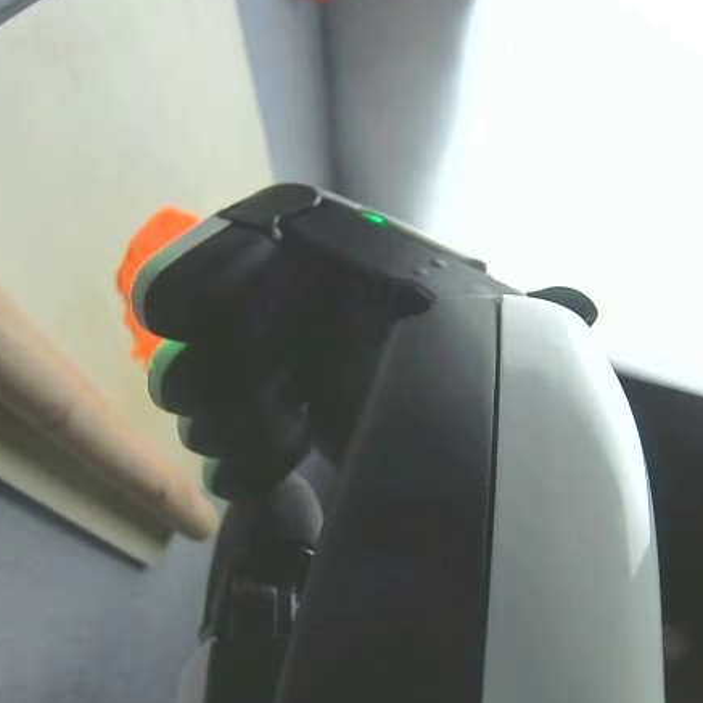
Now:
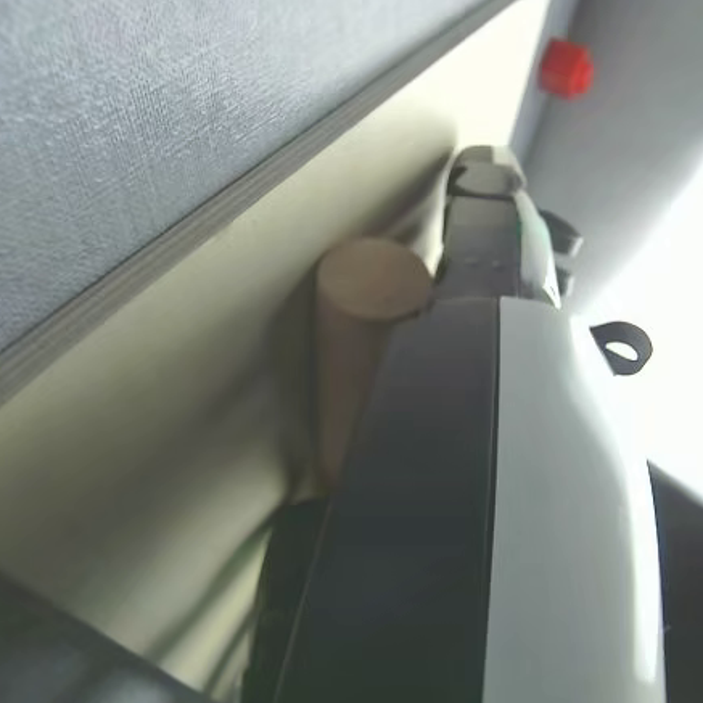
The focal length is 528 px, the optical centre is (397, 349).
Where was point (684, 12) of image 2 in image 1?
out of view
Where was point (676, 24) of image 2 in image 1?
out of view
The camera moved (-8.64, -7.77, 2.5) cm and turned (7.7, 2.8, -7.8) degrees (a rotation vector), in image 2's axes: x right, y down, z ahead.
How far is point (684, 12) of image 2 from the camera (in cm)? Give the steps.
In image 1: out of view, so can't triangulate
Estimated depth ~ 22.1 cm
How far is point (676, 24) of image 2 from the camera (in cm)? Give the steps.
In image 1: out of view, so can't triangulate
Estimated depth ~ 22.4 cm
